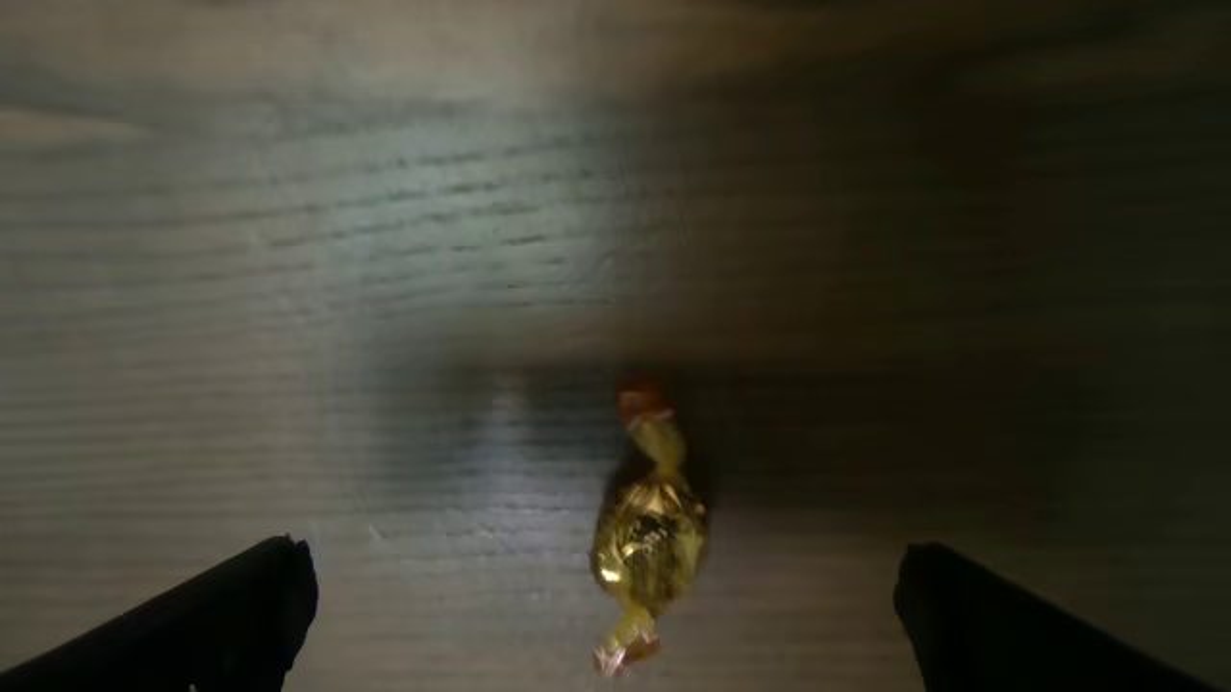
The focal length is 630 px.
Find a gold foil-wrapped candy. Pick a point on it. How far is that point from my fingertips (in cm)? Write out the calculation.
Where the fingertips would meet: at (614, 545), depth ≈ 9.9 cm
Gold foil-wrapped candy: at (647, 554), depth ≈ 11.2 cm
Ahead = object depth - fingertip depth = 11.2 - 9.9 = 1.3 cm
Right of the fingertips ≈ 0.6 cm
Down from the fingertips ≈ 0.5 cm
Straight-line distance = √(ahead² + right² + down²) = √(1.3² + 0.6² + 0.5²) = 1.5 cm
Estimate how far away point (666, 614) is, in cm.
13.2
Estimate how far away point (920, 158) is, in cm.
10.4
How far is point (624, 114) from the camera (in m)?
0.103
